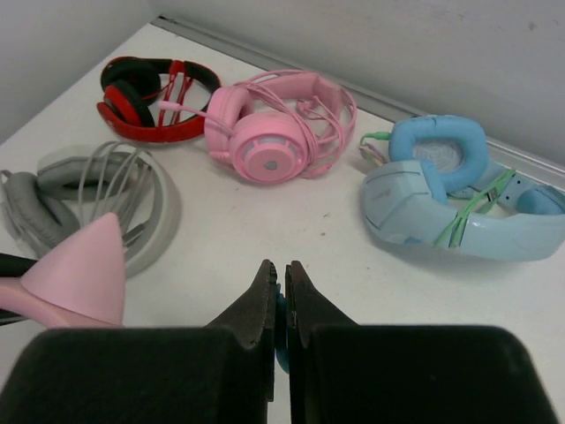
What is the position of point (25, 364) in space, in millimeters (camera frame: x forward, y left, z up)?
(32, 25, -14)

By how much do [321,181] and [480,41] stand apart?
262mm

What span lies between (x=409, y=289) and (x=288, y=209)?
0.591 ft

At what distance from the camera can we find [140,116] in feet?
1.658

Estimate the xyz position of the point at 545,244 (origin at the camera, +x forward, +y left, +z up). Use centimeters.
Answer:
(30.5, -22.9, -2.6)

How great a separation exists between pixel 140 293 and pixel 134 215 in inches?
4.68

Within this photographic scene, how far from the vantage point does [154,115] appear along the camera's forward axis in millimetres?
579

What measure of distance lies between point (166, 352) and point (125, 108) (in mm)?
539

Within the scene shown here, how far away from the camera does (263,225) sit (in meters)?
0.460

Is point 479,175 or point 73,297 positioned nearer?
point 73,297

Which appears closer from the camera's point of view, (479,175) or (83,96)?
(479,175)

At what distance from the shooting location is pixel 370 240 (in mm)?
432

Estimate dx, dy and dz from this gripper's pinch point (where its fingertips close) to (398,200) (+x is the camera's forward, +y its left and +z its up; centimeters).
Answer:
(20.1, -11.5, 3.8)

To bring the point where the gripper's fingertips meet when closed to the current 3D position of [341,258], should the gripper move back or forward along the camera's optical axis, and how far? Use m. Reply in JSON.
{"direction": "forward", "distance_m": 0.277}

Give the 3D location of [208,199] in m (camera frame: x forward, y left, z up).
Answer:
(0.490, 0.110, 0.021)

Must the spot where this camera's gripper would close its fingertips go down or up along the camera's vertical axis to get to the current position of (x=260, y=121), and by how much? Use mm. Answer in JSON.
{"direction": "up", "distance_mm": 132}

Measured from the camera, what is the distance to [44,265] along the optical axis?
5.93 inches

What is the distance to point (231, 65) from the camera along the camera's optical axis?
617 mm

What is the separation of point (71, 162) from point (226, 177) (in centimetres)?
19.7

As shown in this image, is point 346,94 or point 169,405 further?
point 346,94

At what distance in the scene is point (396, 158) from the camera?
411 millimetres

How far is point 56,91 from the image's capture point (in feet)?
2.374

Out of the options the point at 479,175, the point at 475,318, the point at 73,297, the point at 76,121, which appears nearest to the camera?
the point at 73,297

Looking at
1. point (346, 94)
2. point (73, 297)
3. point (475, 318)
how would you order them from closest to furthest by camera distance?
point (73, 297) < point (475, 318) < point (346, 94)

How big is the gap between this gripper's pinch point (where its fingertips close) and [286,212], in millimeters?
317

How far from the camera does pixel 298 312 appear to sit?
0.293 ft

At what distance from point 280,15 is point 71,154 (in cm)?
40.1
